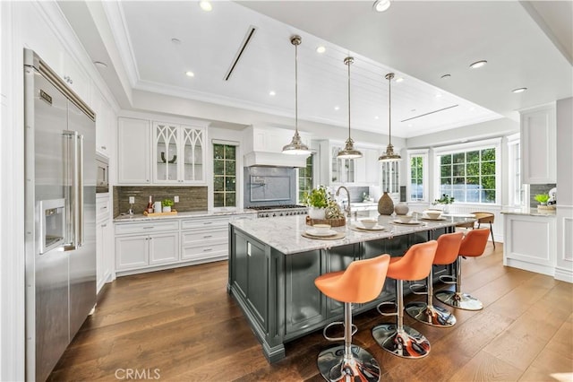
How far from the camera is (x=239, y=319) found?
7.54 ft

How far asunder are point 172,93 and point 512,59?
433 centimetres

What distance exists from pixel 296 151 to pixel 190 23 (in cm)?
164

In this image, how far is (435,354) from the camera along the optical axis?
5.93 feet

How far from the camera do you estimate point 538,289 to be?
2924 mm

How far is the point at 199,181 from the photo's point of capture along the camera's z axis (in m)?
4.16

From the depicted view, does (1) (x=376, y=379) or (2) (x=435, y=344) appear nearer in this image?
(1) (x=376, y=379)

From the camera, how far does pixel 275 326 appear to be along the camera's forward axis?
178cm

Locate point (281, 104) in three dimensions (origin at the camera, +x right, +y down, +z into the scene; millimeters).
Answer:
(-95, -1659, 4402)

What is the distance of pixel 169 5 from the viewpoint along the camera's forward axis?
1.98 m

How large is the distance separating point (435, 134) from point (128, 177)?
7.27m

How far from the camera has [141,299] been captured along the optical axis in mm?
2713

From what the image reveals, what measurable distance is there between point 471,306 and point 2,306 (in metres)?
3.76

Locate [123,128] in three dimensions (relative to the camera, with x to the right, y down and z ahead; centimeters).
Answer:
(-256, -98, 360)

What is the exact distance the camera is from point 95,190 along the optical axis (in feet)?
7.63

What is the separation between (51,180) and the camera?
1.48m

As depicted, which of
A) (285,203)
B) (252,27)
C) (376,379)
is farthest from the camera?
(285,203)

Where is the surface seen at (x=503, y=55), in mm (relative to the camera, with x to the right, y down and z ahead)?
(2059, -1286, 2174)

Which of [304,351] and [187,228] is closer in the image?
[304,351]

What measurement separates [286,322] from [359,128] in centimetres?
532

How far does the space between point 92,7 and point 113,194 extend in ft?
8.36

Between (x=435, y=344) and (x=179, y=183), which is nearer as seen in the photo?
(x=435, y=344)

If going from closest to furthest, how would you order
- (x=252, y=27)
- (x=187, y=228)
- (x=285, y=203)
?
(x=252, y=27), (x=187, y=228), (x=285, y=203)
